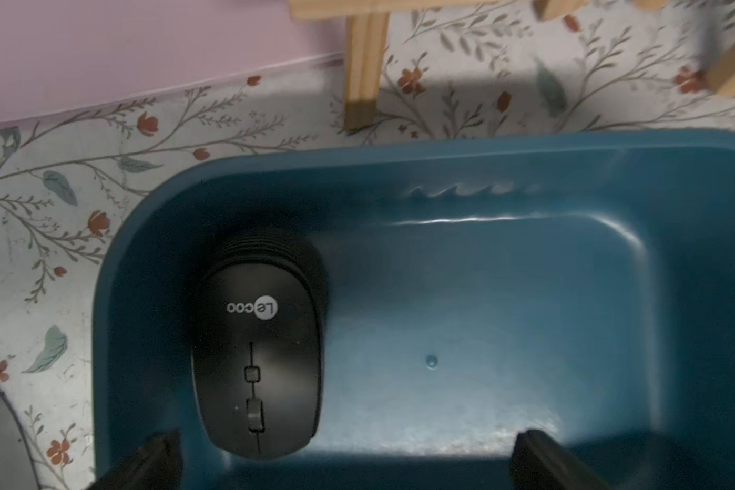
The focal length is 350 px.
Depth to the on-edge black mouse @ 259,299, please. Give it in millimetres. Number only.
144
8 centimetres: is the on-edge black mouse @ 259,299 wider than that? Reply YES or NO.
NO
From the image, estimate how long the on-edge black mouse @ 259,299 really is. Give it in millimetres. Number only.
93
